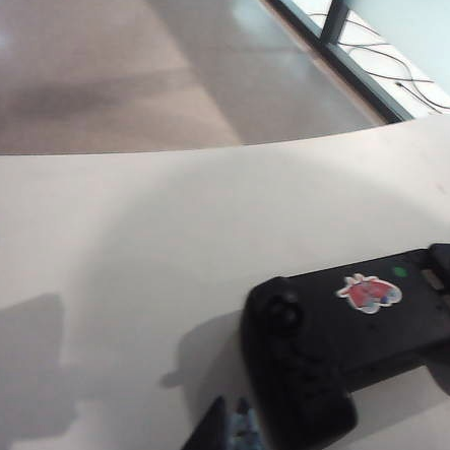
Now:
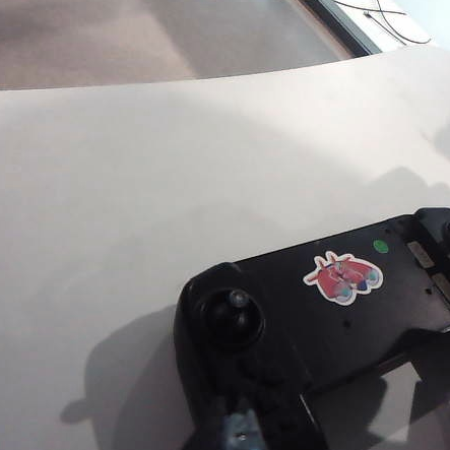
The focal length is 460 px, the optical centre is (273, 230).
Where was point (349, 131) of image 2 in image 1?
[376, 184]
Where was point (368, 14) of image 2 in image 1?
[399, 83]
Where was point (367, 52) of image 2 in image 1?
[398, 117]
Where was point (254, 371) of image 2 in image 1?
[301, 351]
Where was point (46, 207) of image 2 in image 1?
[146, 237]
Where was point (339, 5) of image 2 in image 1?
[372, 76]
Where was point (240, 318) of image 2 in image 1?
[290, 314]
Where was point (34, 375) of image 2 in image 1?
[142, 352]
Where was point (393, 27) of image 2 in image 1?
[423, 94]
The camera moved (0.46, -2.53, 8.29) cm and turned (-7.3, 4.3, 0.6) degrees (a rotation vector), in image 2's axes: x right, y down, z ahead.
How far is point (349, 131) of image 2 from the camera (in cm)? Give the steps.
Same point in image 1: (376, 184)
Lens distortion: small
Corrected for the turn = (376, 184) rotated by (7.3, -4.3, -0.6) degrees = (341, 124)
Shift in x = 341 − 349 = -8 px, too small to triangulate
Depth ≈ 39.9 cm
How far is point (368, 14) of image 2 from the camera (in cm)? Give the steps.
Same point in image 1: (399, 83)
Lens distortion: small
Corrected for the turn = (399, 83) rotated by (7.3, -4.3, -0.6) degrees = (366, 17)
Shift in y = 17 − 14 = 3 px, too small to triangulate
Depth ≈ 196.3 cm
